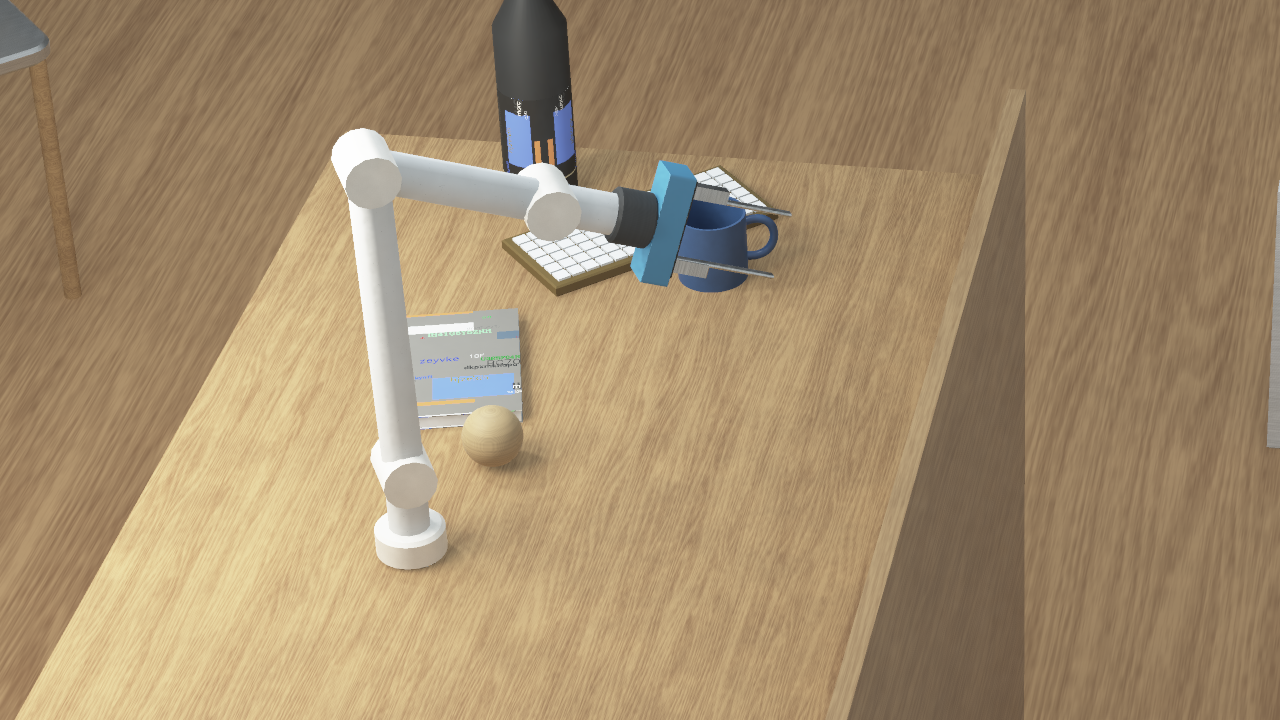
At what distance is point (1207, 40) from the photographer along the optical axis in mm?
6833

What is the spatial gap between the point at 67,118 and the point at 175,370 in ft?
2.818

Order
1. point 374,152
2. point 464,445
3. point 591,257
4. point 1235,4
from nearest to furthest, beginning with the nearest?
point 374,152 → point 464,445 → point 591,257 → point 1235,4

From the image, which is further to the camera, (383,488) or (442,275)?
(442,275)

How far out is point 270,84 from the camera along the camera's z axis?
6.874 metres

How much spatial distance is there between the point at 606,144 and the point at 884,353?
230.0cm

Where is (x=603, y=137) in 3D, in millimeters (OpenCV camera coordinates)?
(-62, -377, 6658)

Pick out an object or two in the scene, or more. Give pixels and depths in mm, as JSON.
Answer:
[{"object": "mug", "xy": [721, 243], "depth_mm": 4480}]

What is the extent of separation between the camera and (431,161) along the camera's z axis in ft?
12.754

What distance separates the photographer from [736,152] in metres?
6.593

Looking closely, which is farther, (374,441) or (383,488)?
(374,441)

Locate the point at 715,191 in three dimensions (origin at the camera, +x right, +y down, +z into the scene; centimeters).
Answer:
(7.7, -17.2, 400.4)

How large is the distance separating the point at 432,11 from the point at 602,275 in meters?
2.604

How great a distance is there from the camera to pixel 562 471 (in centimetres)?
422.8

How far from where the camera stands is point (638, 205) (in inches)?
156.55

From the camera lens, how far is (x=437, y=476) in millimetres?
4232

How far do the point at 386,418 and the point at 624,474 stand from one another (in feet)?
1.079

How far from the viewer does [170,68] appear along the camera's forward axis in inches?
273.29
